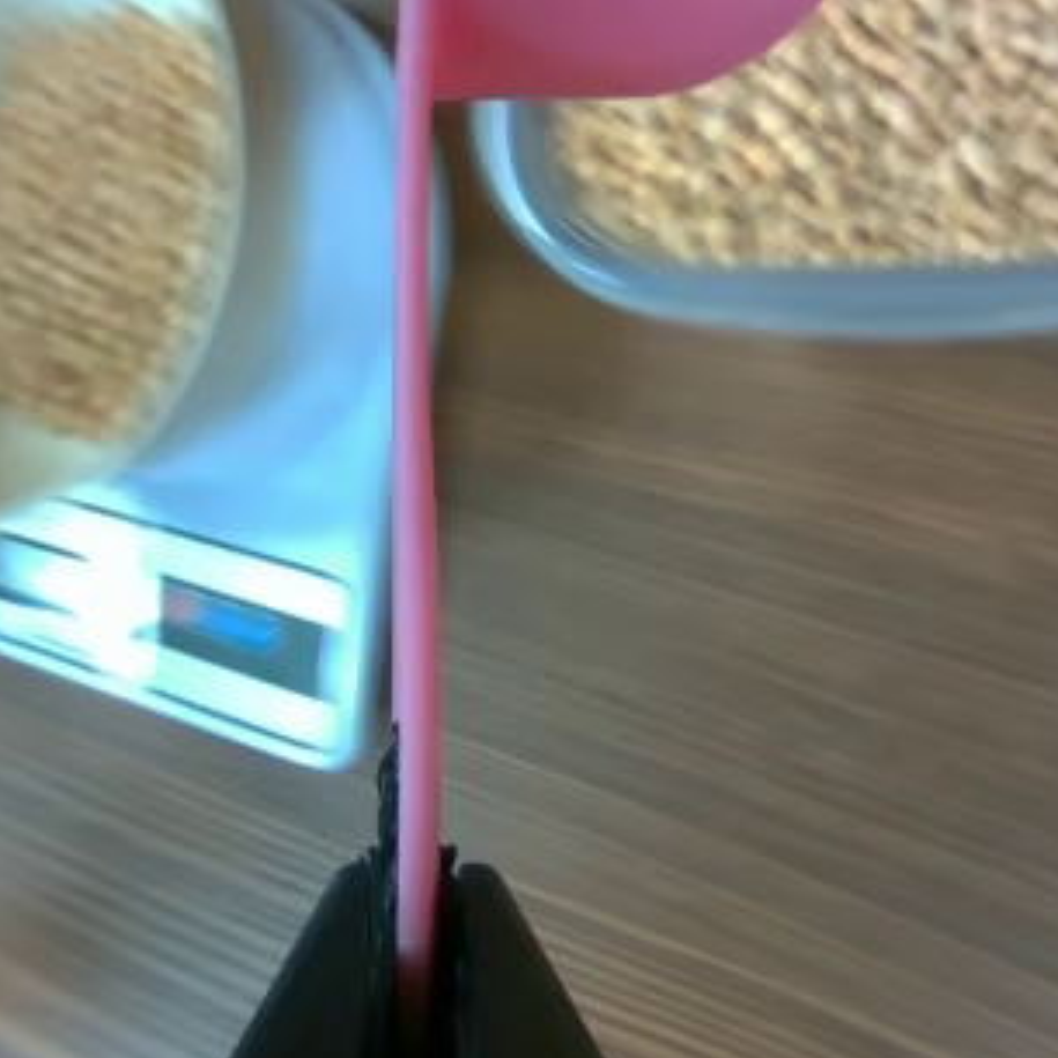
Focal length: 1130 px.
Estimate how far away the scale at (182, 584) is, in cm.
33.4
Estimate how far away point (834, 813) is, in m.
0.283
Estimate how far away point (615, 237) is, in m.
0.236
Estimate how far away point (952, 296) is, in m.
0.203
